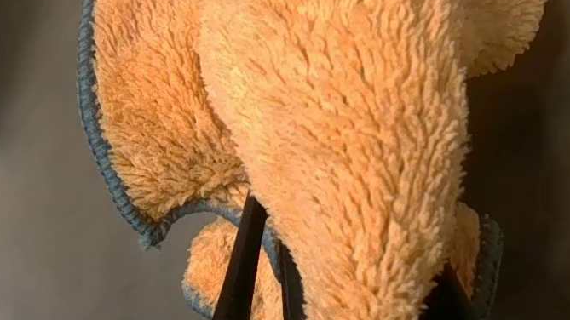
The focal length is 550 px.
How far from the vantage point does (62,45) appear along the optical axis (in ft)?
0.814

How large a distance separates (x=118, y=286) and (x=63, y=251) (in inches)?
1.99

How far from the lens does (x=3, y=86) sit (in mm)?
296

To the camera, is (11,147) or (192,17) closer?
(192,17)

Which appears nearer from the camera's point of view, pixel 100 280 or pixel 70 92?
pixel 70 92

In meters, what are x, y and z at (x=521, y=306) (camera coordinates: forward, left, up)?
(0.158, -0.069, -0.043)

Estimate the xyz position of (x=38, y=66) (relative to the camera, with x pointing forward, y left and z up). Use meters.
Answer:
(0.267, 0.120, 0.045)

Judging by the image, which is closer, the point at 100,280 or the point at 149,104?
the point at 149,104

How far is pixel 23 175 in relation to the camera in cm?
32.5

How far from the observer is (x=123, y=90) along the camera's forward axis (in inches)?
4.13

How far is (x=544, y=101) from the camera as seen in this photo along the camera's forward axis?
13.3cm

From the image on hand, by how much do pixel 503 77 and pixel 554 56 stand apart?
13mm

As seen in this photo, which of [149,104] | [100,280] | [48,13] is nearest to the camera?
[149,104]

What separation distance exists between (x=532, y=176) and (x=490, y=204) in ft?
0.049

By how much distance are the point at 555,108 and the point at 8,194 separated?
1.070 ft

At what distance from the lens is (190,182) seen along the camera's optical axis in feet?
0.364

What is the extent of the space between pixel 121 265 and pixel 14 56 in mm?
121

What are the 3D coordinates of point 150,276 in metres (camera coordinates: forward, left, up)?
(0.282, 0.070, -0.061)

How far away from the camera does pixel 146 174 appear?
0.355 feet

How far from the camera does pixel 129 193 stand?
11.1 centimetres

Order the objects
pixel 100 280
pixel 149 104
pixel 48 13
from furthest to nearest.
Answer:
pixel 100 280, pixel 48 13, pixel 149 104

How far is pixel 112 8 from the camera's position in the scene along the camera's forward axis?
105 millimetres

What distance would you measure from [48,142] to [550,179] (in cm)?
24.6
